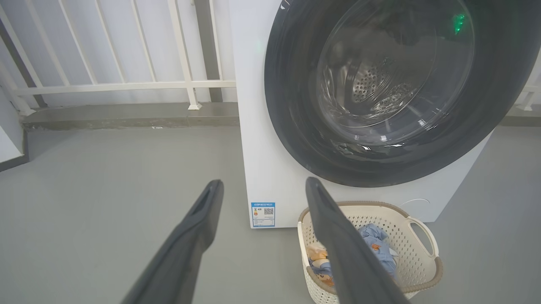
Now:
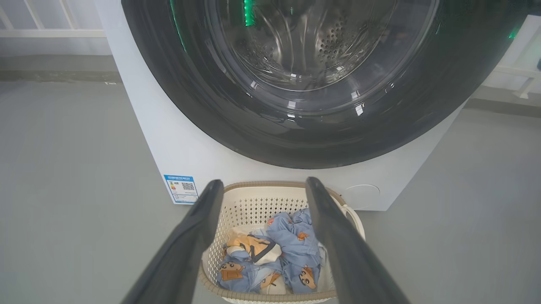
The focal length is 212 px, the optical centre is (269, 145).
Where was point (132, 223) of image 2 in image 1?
[216, 250]
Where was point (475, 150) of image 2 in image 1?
[493, 162]
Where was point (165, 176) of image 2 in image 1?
[252, 204]
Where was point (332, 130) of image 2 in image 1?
[398, 155]
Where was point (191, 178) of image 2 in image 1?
[273, 204]
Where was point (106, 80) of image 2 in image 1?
[153, 125]
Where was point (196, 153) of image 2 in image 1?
[283, 182]
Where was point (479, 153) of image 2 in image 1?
[498, 165]
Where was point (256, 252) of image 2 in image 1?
hidden
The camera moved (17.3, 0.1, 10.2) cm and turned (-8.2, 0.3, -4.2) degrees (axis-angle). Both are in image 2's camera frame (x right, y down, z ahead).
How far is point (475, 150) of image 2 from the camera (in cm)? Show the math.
Same point in image 1: (493, 162)
Lens distortion: too large to triangulate
Depth by eye ~ 81.0 cm
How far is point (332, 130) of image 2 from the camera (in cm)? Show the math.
Same point in image 1: (398, 155)
Lens distortion: small
With the camera's turn undone = (398, 155) rotated by (8.2, -0.3, 4.2) degrees = (397, 134)
Shift in x = 397 - 332 = 65 px
Pixels from centre = 397 - 269 = 128 px
Depth = (focal length * move right - pixels from centre * move ahead) / shift = (212 * 17.3 - 128 * 10.2) / 65 = (3667.6 - 1305.6) / 65 = 2362 / 65 = 36.3 cm
